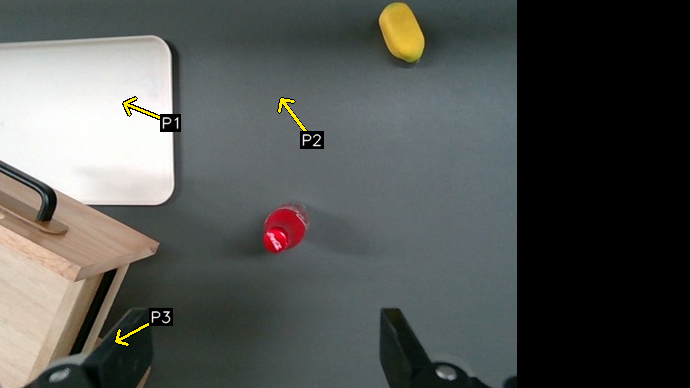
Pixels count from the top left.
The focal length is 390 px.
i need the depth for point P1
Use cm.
approximately 64.7 cm

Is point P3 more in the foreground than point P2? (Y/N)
Y

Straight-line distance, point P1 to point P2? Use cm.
approximately 25.8 cm

